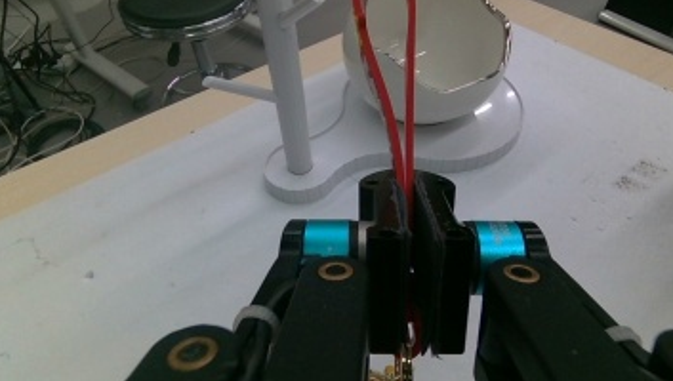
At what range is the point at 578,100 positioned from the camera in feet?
1.285

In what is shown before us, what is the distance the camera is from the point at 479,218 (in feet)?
0.992

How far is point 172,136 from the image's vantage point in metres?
0.402

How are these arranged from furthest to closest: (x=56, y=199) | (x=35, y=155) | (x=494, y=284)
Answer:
(x=35, y=155), (x=56, y=199), (x=494, y=284)

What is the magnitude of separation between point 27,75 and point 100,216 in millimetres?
1617

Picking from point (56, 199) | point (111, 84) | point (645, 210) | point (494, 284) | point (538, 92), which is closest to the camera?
point (494, 284)

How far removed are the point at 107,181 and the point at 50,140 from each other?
126.1 centimetres

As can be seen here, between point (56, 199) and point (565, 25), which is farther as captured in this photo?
point (565, 25)

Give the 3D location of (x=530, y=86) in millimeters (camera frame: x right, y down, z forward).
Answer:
(199, -106, 409)

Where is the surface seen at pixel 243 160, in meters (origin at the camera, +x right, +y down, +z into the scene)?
(-0.078, -0.025, 0.353)

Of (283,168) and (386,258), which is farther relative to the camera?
(283,168)

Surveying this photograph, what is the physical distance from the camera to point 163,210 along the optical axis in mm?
322

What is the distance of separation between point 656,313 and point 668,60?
37.2cm

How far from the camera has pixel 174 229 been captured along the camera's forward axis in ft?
1.015

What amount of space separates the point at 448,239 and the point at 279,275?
1.32 inches

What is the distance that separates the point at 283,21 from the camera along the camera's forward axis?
0.734ft

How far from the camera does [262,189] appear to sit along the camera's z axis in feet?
1.088

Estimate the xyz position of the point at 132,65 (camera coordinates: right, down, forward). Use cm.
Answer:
(-78.0, -48.0, 162.8)

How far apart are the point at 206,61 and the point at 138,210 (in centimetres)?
98.1

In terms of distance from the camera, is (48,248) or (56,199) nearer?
(48,248)

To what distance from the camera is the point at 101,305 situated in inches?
10.70

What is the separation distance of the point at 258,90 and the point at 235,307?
0.451 ft

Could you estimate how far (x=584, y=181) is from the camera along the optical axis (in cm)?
32.2
